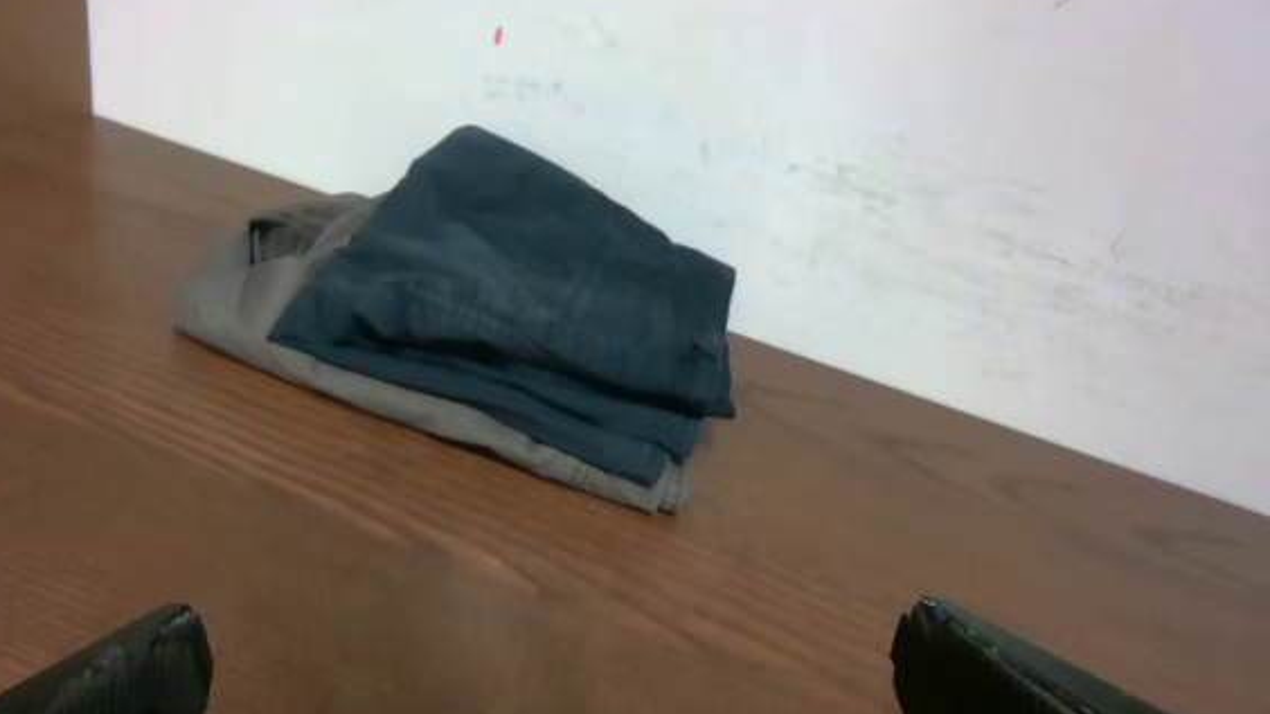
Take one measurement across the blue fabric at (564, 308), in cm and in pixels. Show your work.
Actual span ≈ 22.8 cm
Edge pixels: (360, 229), (727, 372)
Span in pixels = √((727 - 360)² + (372 - 229)²) = 394 px
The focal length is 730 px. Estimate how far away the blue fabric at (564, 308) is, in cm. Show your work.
Depth = focal length · actual span / span in pixels = 730 · 22.8 / 394 = 42.2 cm
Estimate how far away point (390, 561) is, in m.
0.318
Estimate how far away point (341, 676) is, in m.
0.267
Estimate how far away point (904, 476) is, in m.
0.489
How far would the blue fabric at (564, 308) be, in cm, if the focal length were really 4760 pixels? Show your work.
Depth = focal length · actual span / span in pixels = 4760 · 22.8 / 394 = 275.5 cm
